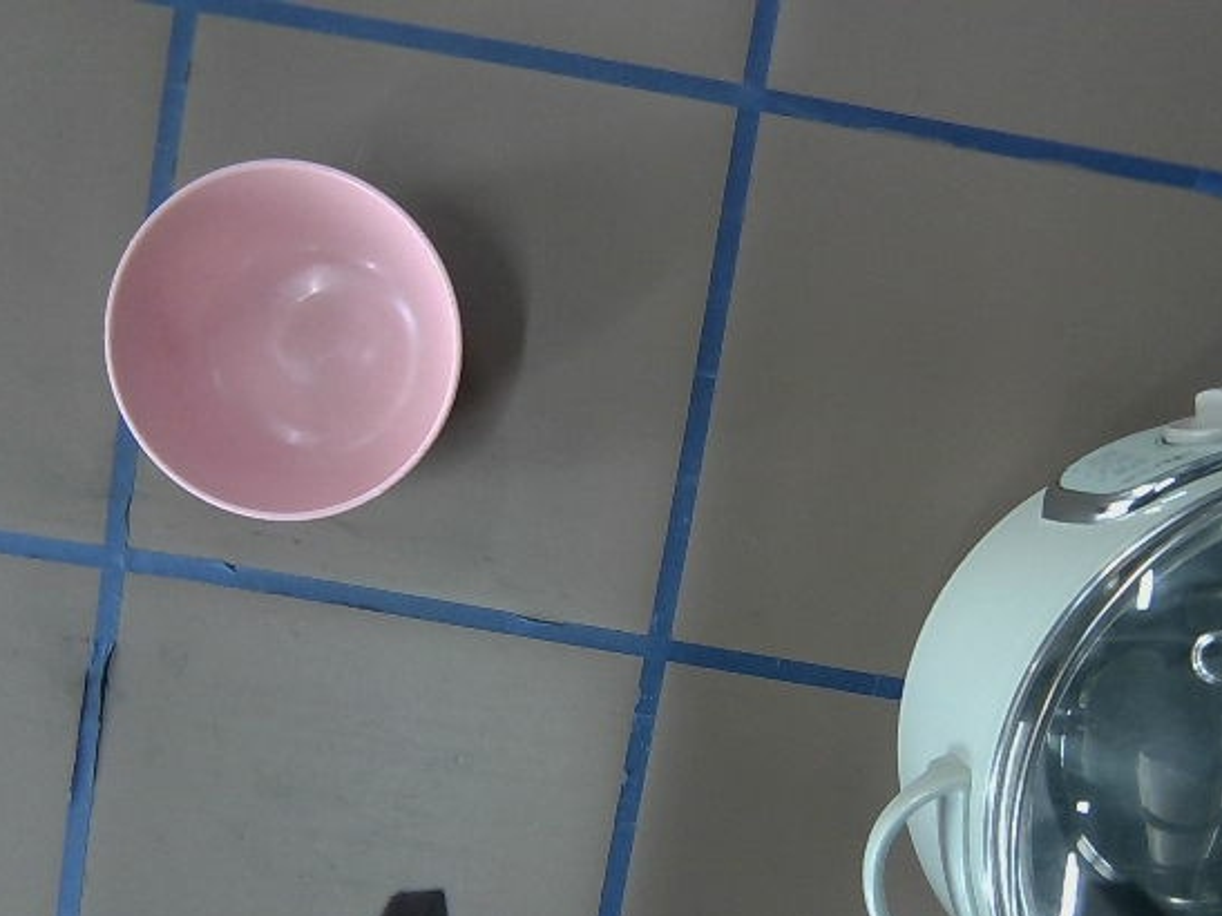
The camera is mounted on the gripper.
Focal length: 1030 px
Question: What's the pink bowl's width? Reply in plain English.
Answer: 13.2 centimetres or so.

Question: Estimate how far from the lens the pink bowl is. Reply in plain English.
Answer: Somewhere near 43.4 centimetres.

